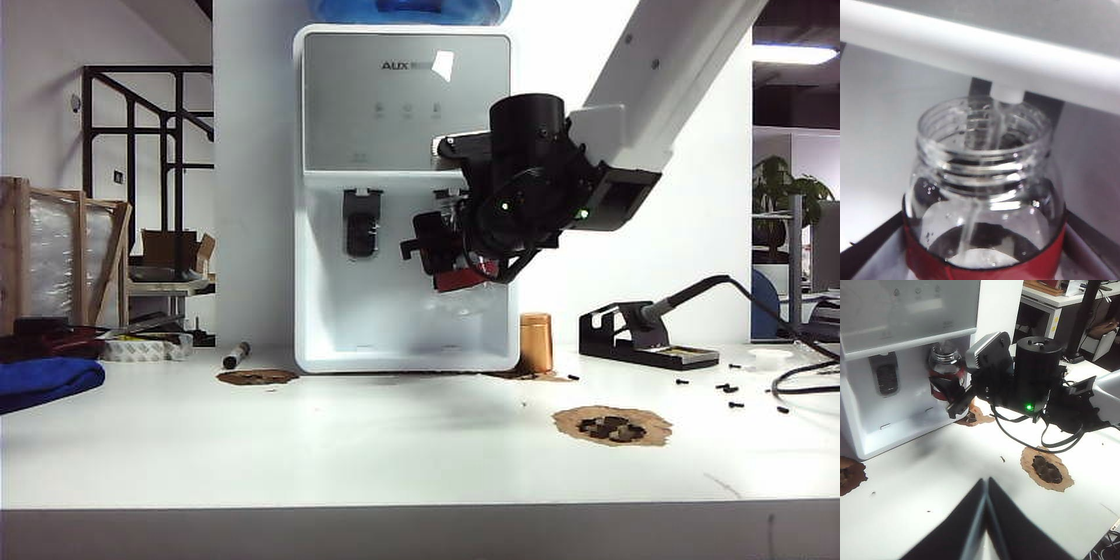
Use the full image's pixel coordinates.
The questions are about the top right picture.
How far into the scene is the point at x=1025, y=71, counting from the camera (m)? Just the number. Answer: 0.079
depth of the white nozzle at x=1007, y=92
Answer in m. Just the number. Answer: 0.083
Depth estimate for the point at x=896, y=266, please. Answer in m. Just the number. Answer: 0.088
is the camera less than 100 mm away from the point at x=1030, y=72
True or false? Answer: True.
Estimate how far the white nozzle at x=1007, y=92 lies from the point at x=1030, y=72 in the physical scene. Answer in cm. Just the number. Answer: 0.9
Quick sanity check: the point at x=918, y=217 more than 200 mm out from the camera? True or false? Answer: False.
